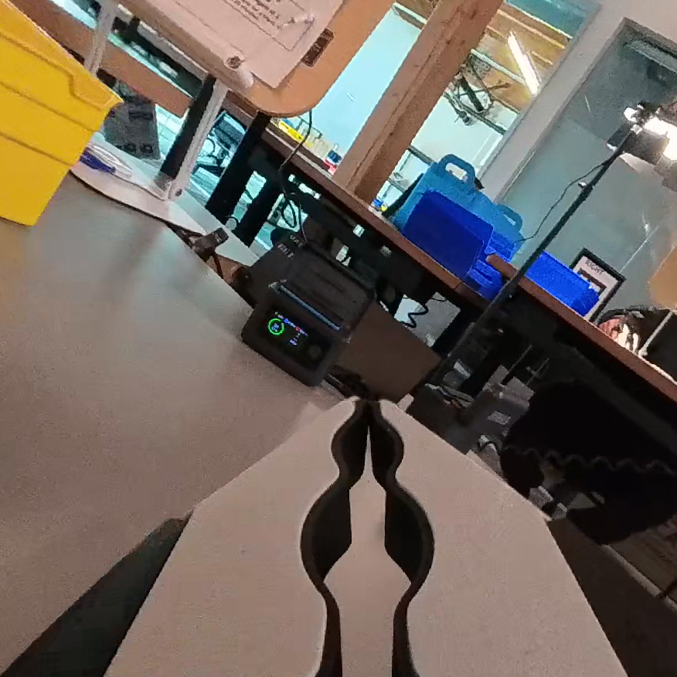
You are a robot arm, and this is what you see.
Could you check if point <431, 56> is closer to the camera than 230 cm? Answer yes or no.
No.

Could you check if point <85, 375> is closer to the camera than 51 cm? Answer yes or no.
Yes.

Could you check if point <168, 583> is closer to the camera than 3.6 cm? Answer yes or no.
No.

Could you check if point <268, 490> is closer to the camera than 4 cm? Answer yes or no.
No.

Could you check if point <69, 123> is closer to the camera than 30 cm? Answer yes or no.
No.

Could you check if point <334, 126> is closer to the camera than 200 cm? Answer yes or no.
No.

